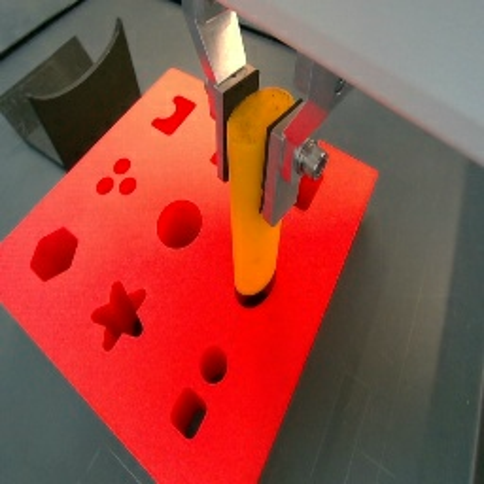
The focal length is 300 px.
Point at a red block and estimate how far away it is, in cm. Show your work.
Pixel: (137, 307)
Endpoints: (34, 210), (311, 346)
Span in pixels = √((311 − 34)² + (346 − 210)²) = 309 px
Actual span ≈ 22.8 cm
Depth = focal length × actual span ÷ span in pixels = 300 × 22.8 ÷ 309 = 22.1 cm
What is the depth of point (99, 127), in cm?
33.8
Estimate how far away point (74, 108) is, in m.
0.304
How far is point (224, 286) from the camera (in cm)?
20.5
